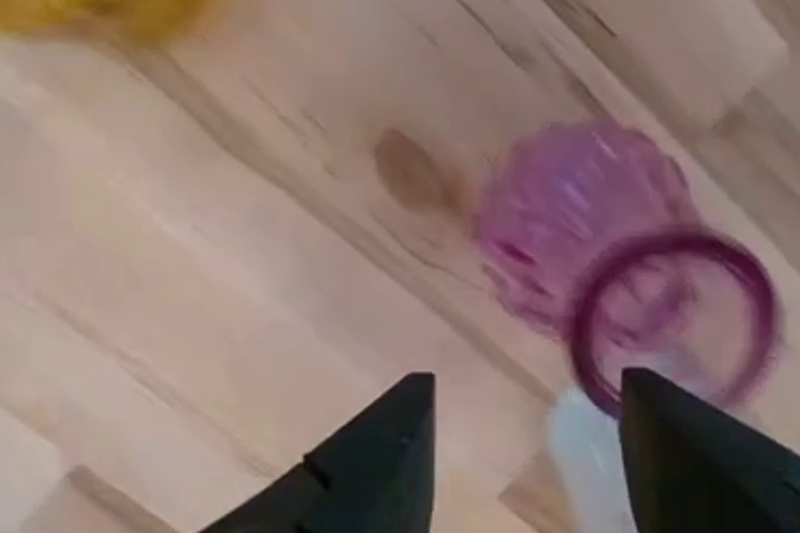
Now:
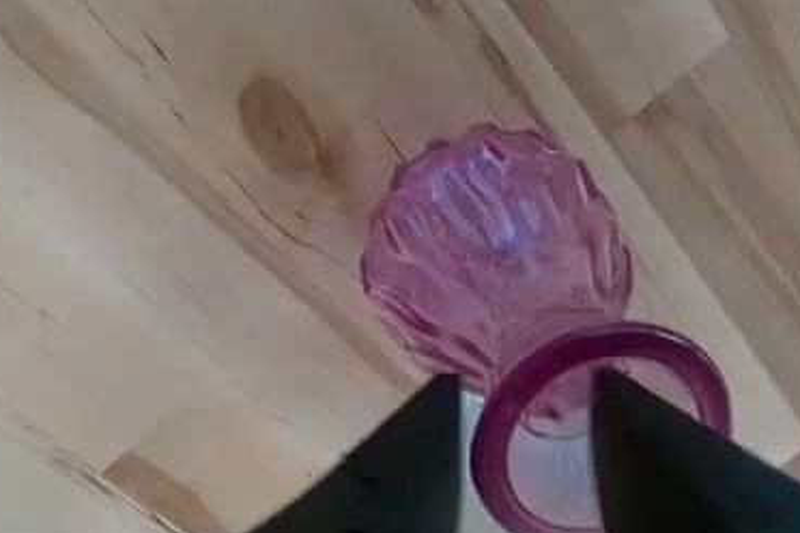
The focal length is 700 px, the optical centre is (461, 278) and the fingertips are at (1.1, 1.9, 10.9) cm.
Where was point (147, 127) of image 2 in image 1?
[307, 183]
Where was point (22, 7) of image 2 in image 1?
[213, 101]
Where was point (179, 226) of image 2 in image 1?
[335, 259]
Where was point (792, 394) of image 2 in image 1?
out of view
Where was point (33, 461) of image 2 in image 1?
[233, 467]
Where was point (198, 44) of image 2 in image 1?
[344, 113]
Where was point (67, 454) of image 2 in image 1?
[258, 460]
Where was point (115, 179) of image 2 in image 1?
[284, 226]
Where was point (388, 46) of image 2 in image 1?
[492, 95]
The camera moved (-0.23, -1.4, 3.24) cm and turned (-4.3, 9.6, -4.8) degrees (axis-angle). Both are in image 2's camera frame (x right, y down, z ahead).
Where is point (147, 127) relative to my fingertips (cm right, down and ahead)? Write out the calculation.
Match in image 1: (307, 183)
Lens distortion: small
Without the rotation = (307, 183) rotated by (4.3, -9.6, 4.8) degrees = (187, 104)
Shift in x = 187 - 147 = 40 px
Pixels from centre = 187 - 461 = -274 px
Depth = (focal length * move right - pixels from centre * move ahead) / shift = (700 * (-0.23) - (-274) * 3.24) / 40 = (-161 - (-887.76)) / 40 = 726.76 / 40 = 18.2 cm
Right of the camera = (x - centre x) * depth / focal length = (147 - 461) * 18.2 / 700 = -8.2 cm
Down from the camera = (y - centre y) * depth / focal length = (127 - 278) * 18.2 / 700 = -3.9 cm
From the fingertips = (right, down, depth) - fingertips = (-8.2, -3.9, 18.2) - (1.1, 1.9, 10.9) = (-9.3, -5.8, 7.3) cm
Between the fingers? no
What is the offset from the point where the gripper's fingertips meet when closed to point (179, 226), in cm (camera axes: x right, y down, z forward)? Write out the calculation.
Match in image 1: (335, 259)
Lens distortion: small
Without the rotation = (335, 259) rotated by (4.3, -9.6, 4.8) degrees = (212, 188)
Shift in y = 188 - 226 = -38 px
Pixels from centre = 188 - 278 = -90 px
Depth = (focal length * move down - pixels from centre * move ahead) / shift = (700 * (-1.4) - (-90) * 3.24) / (-38) = (-980 - (-291.6)) / (-38) = -688.4 / (-38) = 18.1 cm
Right of the camera = (x - centre x) * depth / focal length = (179 - 461) * 18.1 / 700 = -7.3 cm
Down from the camera = (y - centre y) * depth / focal length = (226 - 278) * 18.1 / 700 = -1.3 cm
From the fingertips = (right, down, depth) - fingertips = (-7.3, -1.3, 18.1) - (1.1, 1.9, 10.9) = (-8.4, -3.2, 7.2) cm
Between the fingers? no
